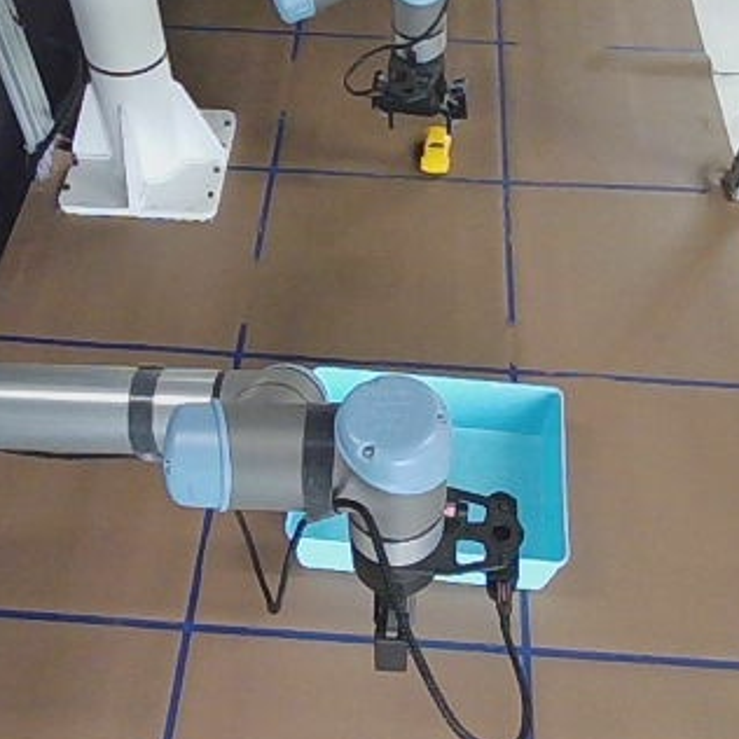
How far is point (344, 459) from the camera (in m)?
0.565
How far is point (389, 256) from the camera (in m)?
1.368
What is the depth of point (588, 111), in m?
1.579
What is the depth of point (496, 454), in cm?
115.4
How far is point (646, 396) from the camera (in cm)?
121.6
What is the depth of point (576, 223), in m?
1.411
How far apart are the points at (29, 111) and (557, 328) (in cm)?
90.3
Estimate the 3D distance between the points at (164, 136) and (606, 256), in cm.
73.3
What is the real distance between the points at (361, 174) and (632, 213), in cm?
45.6
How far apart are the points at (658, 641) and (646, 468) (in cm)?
23.5
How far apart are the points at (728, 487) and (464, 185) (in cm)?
64.7
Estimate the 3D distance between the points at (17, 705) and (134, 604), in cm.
16.4
